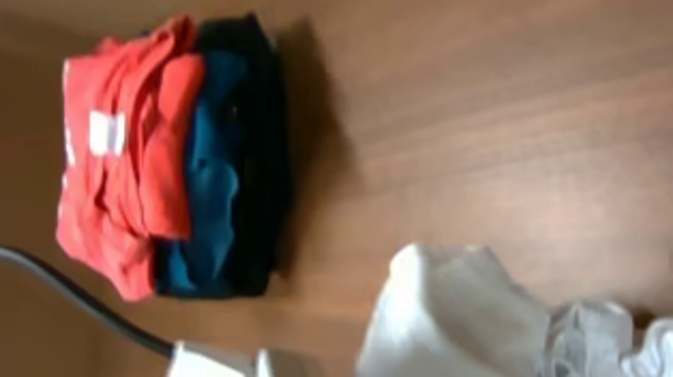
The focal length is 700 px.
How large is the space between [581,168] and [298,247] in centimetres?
30.2

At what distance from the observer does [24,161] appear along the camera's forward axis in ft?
3.321

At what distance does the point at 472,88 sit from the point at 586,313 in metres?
0.217

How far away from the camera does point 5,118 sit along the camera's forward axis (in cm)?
100.5

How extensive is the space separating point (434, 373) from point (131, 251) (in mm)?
446

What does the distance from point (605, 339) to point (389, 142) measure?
28.2 cm

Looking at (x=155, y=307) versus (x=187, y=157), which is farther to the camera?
(x=155, y=307)

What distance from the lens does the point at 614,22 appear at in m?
0.397

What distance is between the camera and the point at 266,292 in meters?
0.669

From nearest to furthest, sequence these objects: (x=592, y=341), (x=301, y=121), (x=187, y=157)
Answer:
(x=592, y=341), (x=187, y=157), (x=301, y=121)

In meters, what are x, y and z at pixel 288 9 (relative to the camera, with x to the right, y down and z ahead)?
(-0.044, -0.176, 0.702)

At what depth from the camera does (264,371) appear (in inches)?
10.22

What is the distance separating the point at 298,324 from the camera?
0.623 meters

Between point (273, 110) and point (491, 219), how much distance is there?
27.1 centimetres

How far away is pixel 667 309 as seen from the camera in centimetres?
35.0

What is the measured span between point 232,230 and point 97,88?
0.586 ft

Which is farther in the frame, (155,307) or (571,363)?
(155,307)

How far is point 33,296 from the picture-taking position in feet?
3.256

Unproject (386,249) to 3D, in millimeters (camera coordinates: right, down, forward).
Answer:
(41, 47, 540)

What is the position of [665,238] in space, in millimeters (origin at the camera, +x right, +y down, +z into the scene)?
(179, 28, 356)

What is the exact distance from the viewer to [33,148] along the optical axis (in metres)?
1.018

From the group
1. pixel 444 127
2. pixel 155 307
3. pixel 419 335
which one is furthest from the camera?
pixel 155 307

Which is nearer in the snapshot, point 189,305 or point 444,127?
point 444,127
